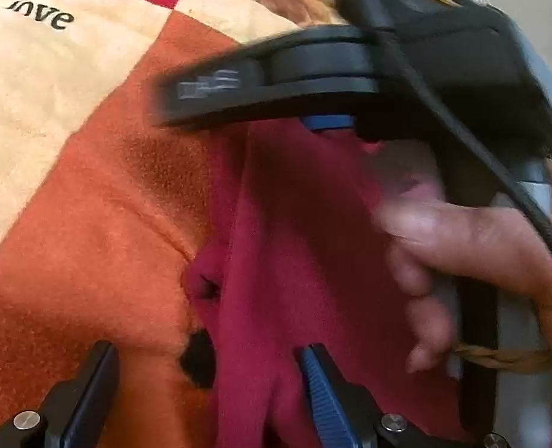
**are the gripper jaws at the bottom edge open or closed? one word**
Open

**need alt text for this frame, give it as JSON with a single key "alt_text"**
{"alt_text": "Maroon cloth on an orange and cream fabric surface, with a hand and a black device at the right and gripper fingers at the bottom edge"}

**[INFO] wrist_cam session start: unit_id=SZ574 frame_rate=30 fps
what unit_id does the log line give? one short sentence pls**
The unit_id in the log is SZ574.

**What's the range from the camera to the garment @ x=272, y=303?**
131 millimeters

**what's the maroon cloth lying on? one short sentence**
The maroon cloth is on an orange and cream fabric surface.

